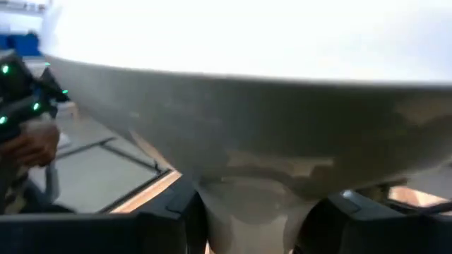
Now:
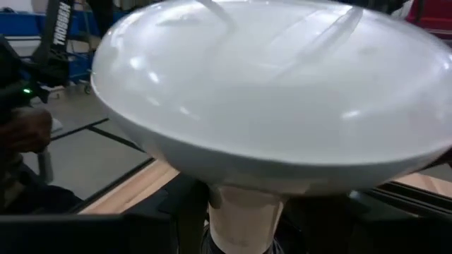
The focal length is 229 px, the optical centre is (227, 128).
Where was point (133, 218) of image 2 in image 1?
on the gripper
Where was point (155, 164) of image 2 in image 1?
[161, 182]
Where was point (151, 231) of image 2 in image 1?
on the gripper
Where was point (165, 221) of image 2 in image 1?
on the gripper
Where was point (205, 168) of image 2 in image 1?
on the gripper
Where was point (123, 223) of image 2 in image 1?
on the gripper
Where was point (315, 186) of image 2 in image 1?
on the gripper
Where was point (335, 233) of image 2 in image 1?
on the gripper
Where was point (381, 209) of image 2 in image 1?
on the gripper
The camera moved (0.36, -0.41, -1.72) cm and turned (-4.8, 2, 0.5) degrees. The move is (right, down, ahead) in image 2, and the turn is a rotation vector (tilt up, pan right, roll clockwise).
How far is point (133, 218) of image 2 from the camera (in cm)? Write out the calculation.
Match in image 1: it moves with the camera, so can't triangulate
Estimated depth: about 3.6 cm
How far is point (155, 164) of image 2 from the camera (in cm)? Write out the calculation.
Match in image 1: (161, 182)
Lens distortion: small
Corrected for the turn = (161, 182) rotated by (4.8, -2, -0.5) degrees = (154, 163)
Shift in x = 154 - 155 = -1 px, too small to triangulate
Estimated depth: about 50.5 cm
